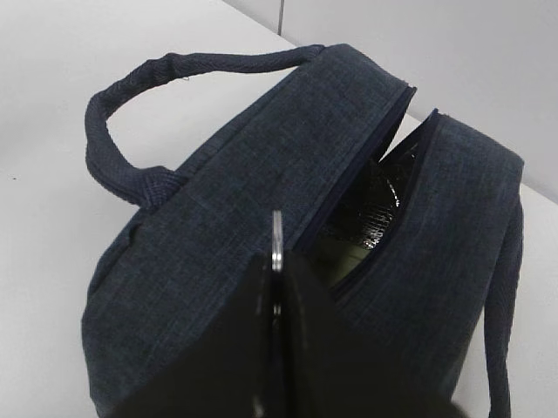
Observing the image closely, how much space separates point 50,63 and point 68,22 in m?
0.084

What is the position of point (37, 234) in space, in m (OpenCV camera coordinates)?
(-0.213, 0.036, 0.378)

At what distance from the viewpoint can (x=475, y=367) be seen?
0.332 meters

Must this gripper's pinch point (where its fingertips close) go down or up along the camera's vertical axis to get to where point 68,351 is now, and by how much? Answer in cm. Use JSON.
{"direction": "down", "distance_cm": 9.3}

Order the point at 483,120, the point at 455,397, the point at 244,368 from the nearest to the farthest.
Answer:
the point at 244,368 → the point at 455,397 → the point at 483,120

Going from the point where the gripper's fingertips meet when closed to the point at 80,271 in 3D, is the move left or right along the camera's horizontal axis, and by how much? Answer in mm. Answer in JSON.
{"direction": "left", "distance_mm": 166}

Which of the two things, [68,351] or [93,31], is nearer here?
[68,351]

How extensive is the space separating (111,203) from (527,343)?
37.7 centimetres

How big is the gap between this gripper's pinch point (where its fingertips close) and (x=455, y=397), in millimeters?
267

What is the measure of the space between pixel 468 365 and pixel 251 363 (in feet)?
1.051

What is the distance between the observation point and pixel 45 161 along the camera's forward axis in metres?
0.424

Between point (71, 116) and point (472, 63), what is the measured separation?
410mm

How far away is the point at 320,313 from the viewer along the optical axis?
8.6 cm

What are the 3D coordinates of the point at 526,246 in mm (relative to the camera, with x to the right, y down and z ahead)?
(226, 49, 398)

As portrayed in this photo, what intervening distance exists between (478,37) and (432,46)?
0.156 ft

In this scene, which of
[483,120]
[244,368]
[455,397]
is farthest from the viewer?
[483,120]

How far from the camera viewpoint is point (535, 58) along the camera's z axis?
35.9 cm

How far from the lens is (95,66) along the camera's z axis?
1.681 feet

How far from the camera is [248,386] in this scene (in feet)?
0.206

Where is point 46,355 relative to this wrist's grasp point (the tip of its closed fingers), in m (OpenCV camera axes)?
(-0.173, 0.095, 0.199)

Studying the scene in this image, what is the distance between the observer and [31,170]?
1.369ft

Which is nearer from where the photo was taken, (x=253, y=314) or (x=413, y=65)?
(x=253, y=314)

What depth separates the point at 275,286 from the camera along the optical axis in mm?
102

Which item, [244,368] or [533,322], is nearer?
[244,368]

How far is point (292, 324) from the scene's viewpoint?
3.32 inches

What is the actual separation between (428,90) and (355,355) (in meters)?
0.438

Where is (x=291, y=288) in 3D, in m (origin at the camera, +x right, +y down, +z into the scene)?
(0.002, 0.021, 0.096)
